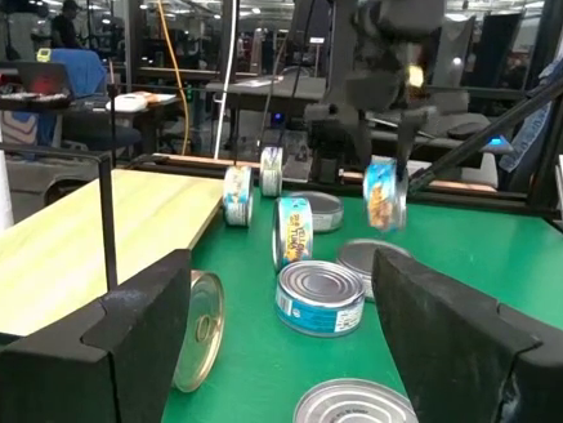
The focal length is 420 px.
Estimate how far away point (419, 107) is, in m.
0.459
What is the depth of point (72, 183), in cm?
65.7
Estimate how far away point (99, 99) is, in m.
2.292
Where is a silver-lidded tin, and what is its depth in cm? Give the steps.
Position in the image: (320, 289)
Endpoints: (275, 292), (362, 304)
Apparent size = sqrt((362 - 275)^2 + (304 - 292)^2) = 88 px
Real size: about 7.7 cm
Distance from the camera = focal length * real size / apparent size = 420 * 7.7 / 88 = 36.8 cm
